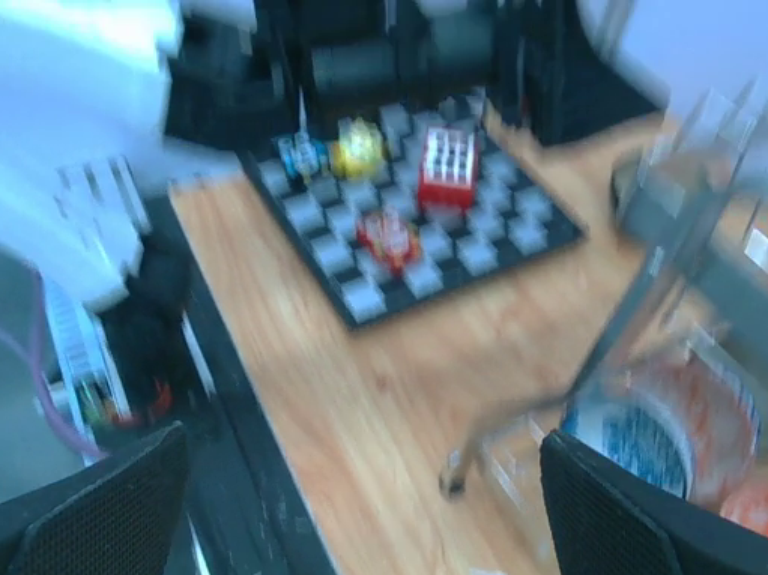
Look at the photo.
Operator: How far is the black strip at pixel (254, 526) beyond where the jaws currently end, along the gripper axis? Tell me briefly.
Robot: 16.4 cm ahead.
Operator: teleop check: sideways distance from claw to the black strip at pixel (254, 526)? Tell me briefly.
Robot: Roughly 10.8 cm left for the black strip at pixel (254, 526).
